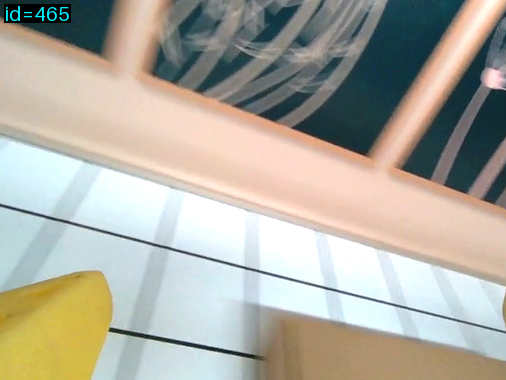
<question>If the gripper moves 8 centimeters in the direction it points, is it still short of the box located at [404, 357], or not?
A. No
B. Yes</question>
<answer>B.</answer>
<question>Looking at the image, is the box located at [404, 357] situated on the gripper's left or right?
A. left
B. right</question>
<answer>B.</answer>
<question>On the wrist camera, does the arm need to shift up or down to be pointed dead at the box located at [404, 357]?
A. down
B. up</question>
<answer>A.</answer>
